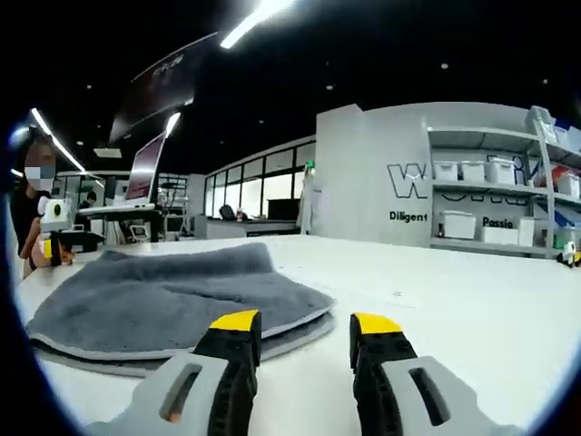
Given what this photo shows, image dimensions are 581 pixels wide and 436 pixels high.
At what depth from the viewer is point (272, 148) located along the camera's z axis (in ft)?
14.661

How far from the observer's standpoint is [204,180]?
18.347 ft

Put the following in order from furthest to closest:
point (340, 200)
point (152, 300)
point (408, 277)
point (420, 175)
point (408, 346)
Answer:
point (340, 200), point (420, 175), point (408, 277), point (152, 300), point (408, 346)

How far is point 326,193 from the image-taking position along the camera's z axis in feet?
9.255

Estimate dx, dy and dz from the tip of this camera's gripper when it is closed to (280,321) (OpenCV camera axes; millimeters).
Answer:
(-30, 31, 33)

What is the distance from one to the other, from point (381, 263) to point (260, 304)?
0.350m

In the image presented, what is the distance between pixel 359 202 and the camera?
2.601 metres

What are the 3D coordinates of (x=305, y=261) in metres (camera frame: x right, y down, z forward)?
(0.011, 0.083, 0.461)

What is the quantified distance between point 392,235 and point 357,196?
0.734 meters

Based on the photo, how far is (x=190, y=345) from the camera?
0.104 meters

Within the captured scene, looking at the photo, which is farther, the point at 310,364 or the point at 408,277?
the point at 408,277

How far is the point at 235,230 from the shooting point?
227.4 centimetres

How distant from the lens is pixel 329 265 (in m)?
0.424

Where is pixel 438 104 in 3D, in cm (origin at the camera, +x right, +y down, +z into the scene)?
(192.2, -172.7, 175.1)

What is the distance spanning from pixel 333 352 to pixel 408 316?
0.364 feet

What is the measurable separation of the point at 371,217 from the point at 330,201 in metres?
0.649

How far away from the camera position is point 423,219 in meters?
2.053

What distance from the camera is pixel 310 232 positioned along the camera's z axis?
9.745 ft

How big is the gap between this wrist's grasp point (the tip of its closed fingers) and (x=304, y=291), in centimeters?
10.8

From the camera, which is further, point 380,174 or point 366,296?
point 380,174

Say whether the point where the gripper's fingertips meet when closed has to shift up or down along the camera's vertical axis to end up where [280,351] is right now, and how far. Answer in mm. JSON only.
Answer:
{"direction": "down", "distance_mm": 42}

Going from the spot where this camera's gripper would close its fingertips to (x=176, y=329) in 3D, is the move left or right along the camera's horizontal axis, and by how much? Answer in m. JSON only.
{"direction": "left", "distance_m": 0.115}

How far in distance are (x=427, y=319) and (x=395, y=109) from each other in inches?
117.29

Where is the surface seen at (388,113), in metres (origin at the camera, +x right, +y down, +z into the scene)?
(1.290, -1.672, 2.240)

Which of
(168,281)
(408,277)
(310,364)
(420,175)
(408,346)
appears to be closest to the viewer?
(408,346)

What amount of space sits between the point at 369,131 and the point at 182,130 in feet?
11.982
